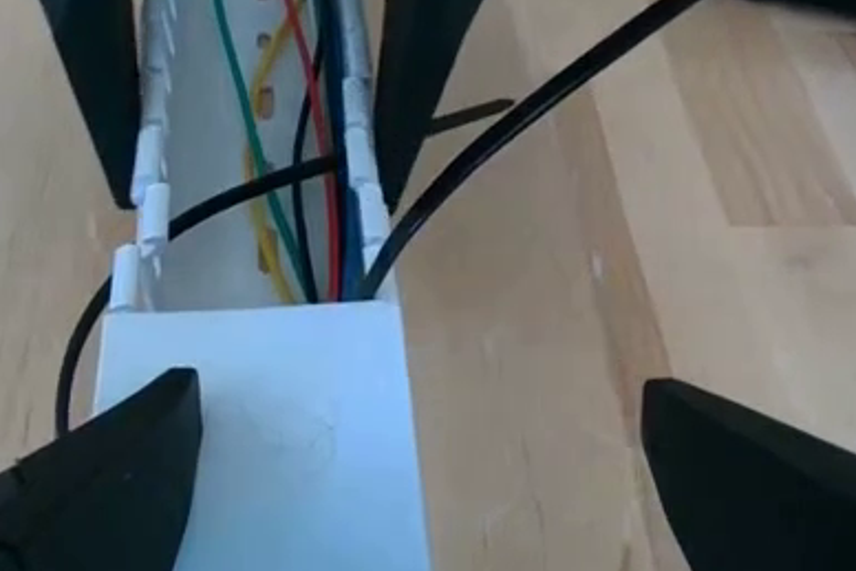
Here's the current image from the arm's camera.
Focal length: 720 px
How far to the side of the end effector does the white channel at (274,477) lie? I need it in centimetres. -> 2.2 to the left
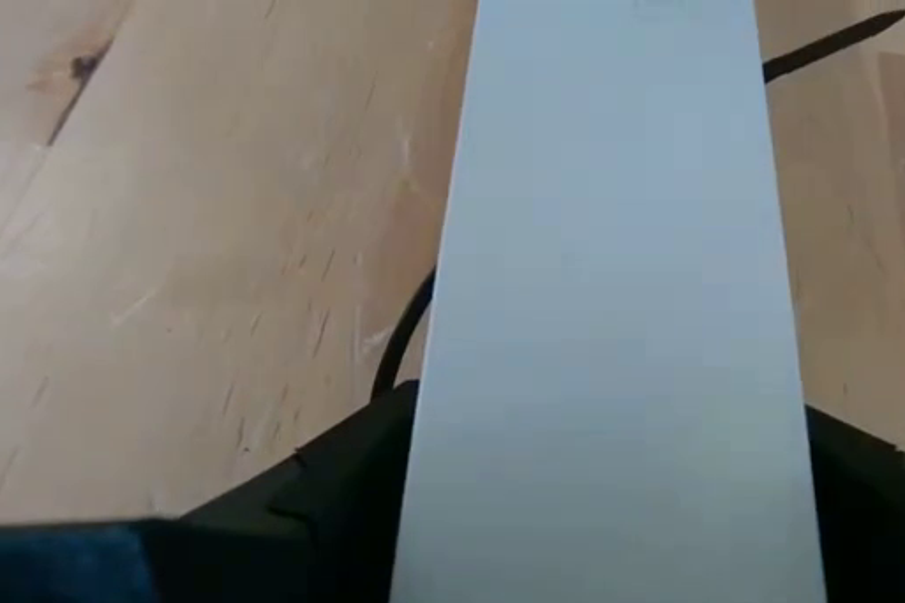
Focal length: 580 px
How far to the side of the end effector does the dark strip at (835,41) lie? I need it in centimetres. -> 7.8 to the right
